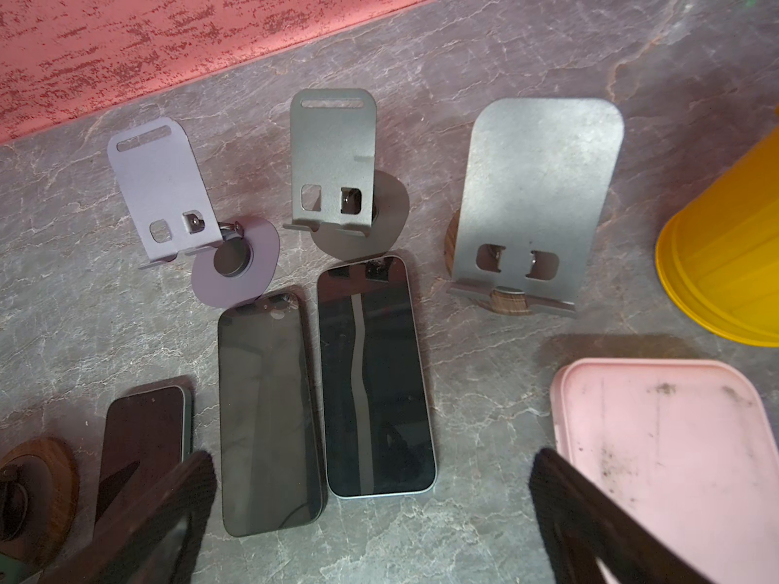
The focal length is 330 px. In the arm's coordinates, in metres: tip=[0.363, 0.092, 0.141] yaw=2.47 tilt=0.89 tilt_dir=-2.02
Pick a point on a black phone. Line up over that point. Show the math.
Black phone: at (147, 424)
Where the gripper would land: (415, 448)
Gap right in the picture ≈ -0.198 m
Gap up in the picture ≈ 0.013 m
Picture right, in the arm's axes = (cos(yaw), sin(yaw)) = (cos(2.47), sin(2.47)) = (-0.783, 0.622)
Picture up, in the arm's axes = (-sin(yaw), cos(yaw)) = (-0.622, -0.783)
Move = gap right × picture right + gap up × picture up = -0.198 × (-0.783, 0.622) + 0.013 × (-0.622, -0.783) = (0.147, -0.133) m
New position = tip + move = (0.363, 0.092) + (0.147, -0.133) = (0.510, -0.041) m
Distance to move = √(0.147² + (-0.133)²) = 0.198 m
Lined up before moving (within 0.02 m)? 0.198 ≥ 0.02, so no
